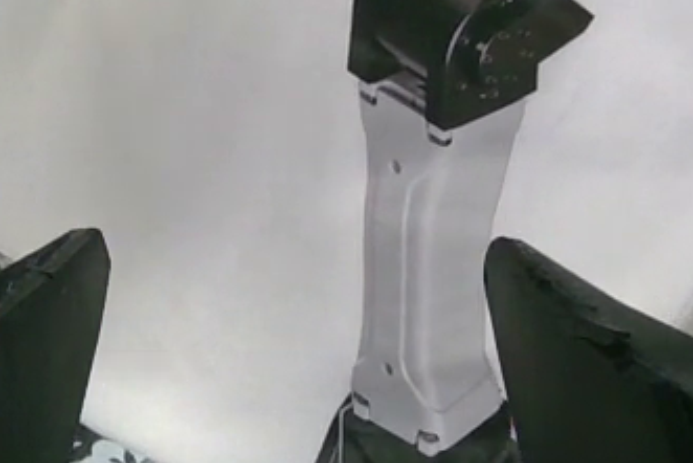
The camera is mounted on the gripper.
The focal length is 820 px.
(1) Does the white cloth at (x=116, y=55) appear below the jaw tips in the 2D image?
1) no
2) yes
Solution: 1)
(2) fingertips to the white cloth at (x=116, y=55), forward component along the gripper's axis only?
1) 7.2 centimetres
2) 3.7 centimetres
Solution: 1)
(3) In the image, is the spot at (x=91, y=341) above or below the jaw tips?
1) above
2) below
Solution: 2)
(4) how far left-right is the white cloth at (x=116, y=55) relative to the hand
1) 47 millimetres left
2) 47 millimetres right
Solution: 1)
